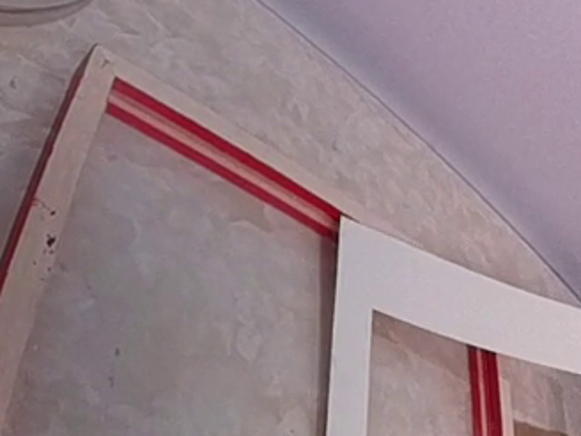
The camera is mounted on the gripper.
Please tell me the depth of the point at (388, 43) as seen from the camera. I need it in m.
Estimated at 0.503 metres.

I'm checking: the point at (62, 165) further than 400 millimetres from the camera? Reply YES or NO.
NO

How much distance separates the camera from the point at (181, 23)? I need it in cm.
Looks like 37.3 centimetres.

